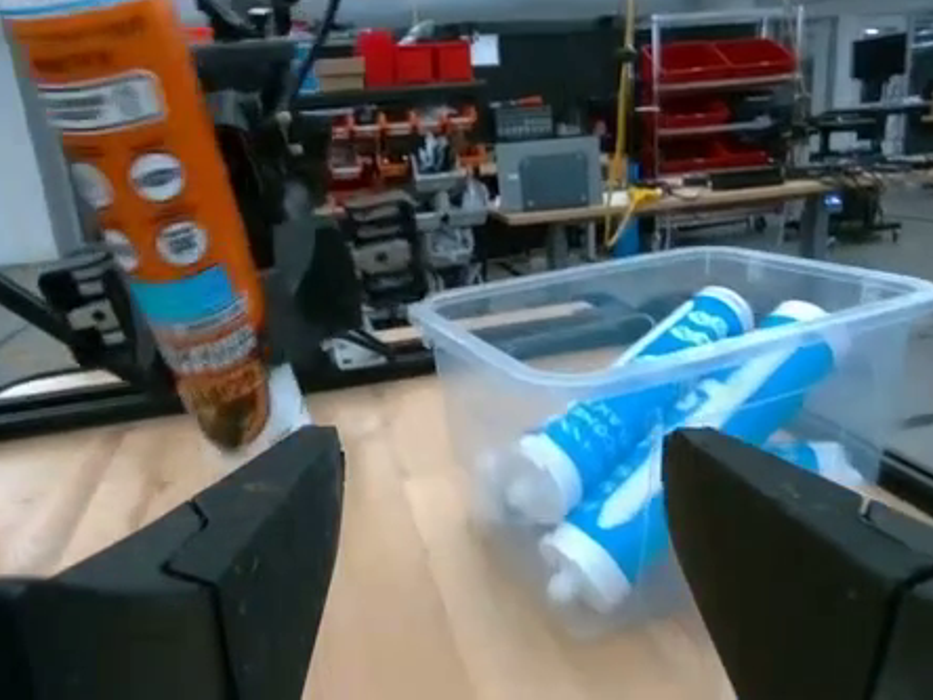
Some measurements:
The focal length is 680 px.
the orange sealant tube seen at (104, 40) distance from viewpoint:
8.2 in
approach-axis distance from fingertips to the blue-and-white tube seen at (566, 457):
8.5 in
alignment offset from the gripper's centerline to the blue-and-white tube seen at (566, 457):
right 2.3 in, then down 5.3 in
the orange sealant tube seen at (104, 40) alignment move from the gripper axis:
left 4.5 in, then up 2.5 in
